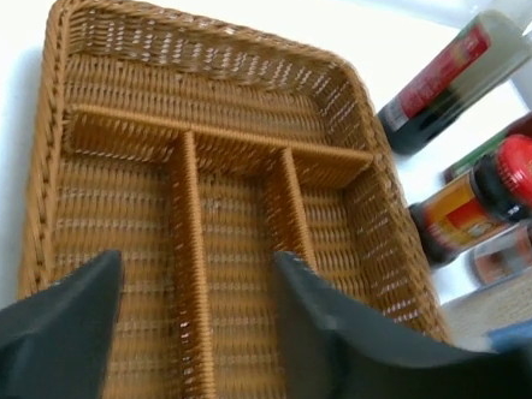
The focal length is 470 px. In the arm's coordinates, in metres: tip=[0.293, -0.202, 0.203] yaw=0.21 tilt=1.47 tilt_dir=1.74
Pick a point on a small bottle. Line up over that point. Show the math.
Small bottle: pixel (516, 184)
Spot straight below the gripper: (92, 383)
Gap right in the picture ≈ 0.275 m
Gap up in the picture ≈ 0.140 m
Picture right, in the arm's axes = (cos(yaw), sin(yaw)) = (cos(0.21), sin(0.21)) = (0.978, 0.208)
Picture up, in the arm's axes = (-sin(yaw), cos(yaw)) = (-0.208, 0.978)
Move = gap right × picture right + gap up × picture up = 0.275 × (0.978, 0.208) + 0.140 × (-0.208, 0.978) = (0.240, 0.194) m
New position = tip + move = (0.293, -0.202) + (0.240, 0.194) = (0.533, -0.008) m
Distance to move = √(0.240² + 0.194²) = 0.309 m
Lined up to begin with (within 0.02 m)? 0.309 ≥ 0.02, so no
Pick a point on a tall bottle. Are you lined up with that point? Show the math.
Tall bottle: pixel (512, 29)
Spot straight below the gripper: (92, 383)
Gap right in the picture ≈ 0.287 m
Gap up in the picture ≈ 0.277 m
Picture right, in the arm's axes = (cos(yaw), sin(yaw)) = (cos(0.21), sin(0.21)) = (0.978, 0.208)
Picture up, in the arm's axes = (-sin(yaw), cos(yaw)) = (-0.208, 0.978)
Move = gap right × picture right + gap up × picture up = 0.287 × (0.978, 0.208) + 0.277 × (-0.208, 0.978) = (0.223, 0.331) m
New position = tip + move = (0.293, -0.202) + (0.223, 0.331) = (0.516, 0.129) m
Distance to move = √(0.223² + 0.331²) = 0.399 m
Lined up (within 0.02 m)? 0.399 ≥ 0.02, so no
